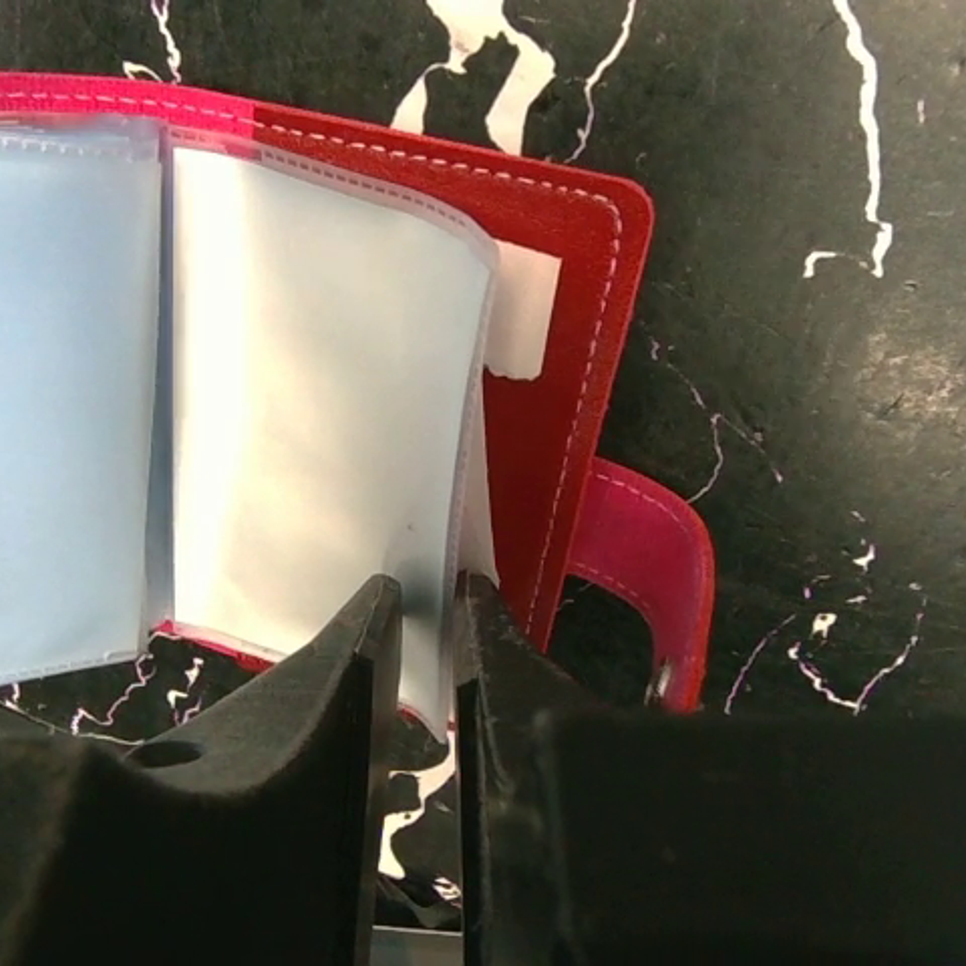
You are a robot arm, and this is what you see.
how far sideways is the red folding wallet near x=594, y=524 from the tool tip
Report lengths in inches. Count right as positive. 1.1
